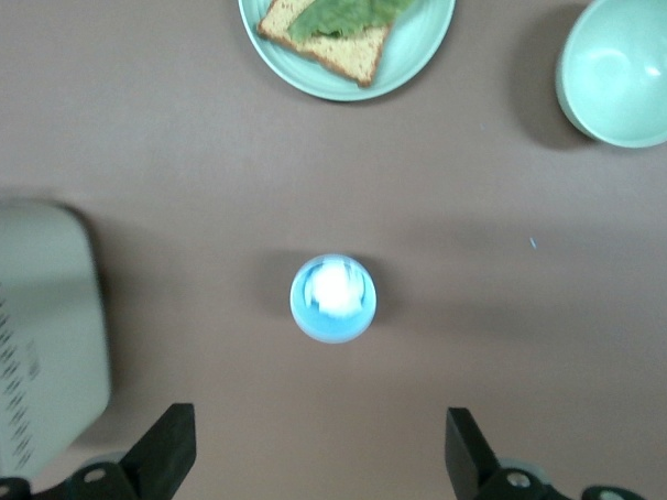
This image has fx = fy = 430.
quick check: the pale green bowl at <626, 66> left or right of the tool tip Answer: For the pale green bowl at <626, 66>, it's right.
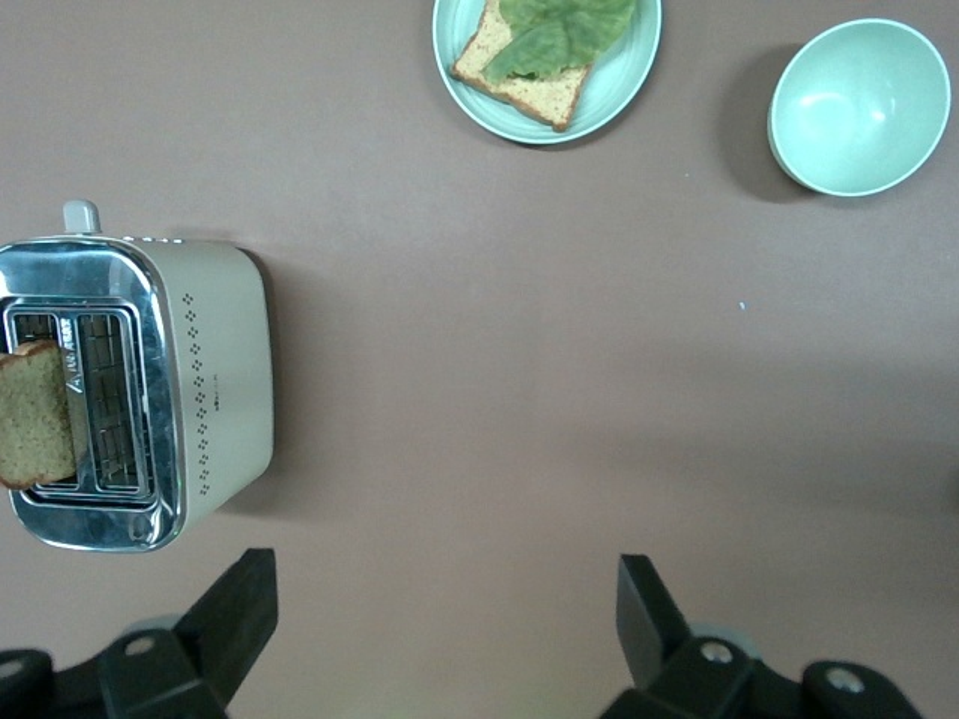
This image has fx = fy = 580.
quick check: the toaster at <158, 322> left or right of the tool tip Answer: For the toaster at <158, 322>, it's left.
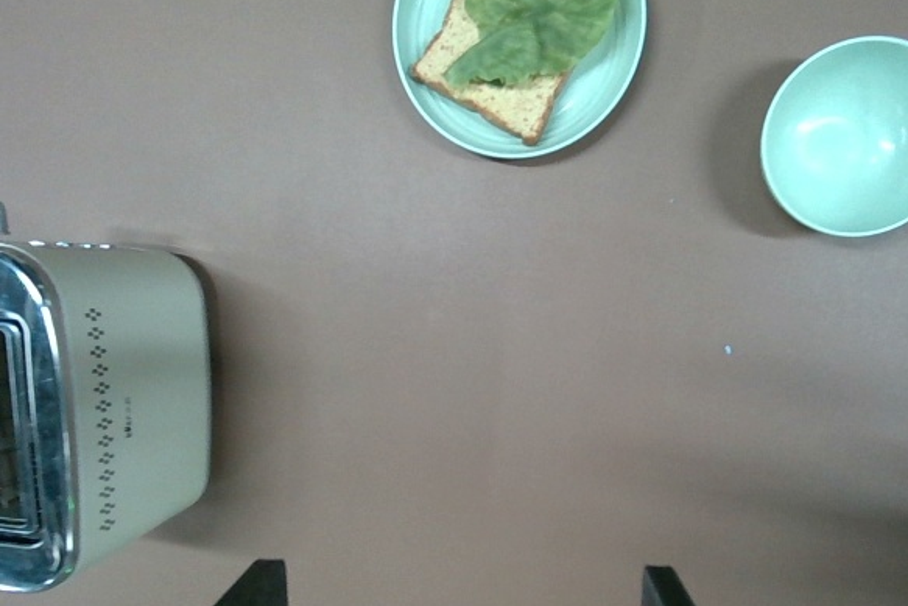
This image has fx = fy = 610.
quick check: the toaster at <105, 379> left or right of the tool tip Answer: For the toaster at <105, 379>, it's left.
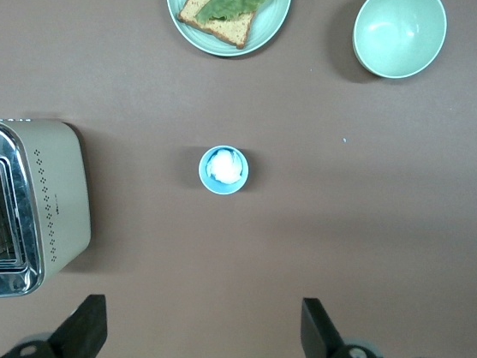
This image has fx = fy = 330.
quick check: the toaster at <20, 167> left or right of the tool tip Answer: For the toaster at <20, 167>, it's left.
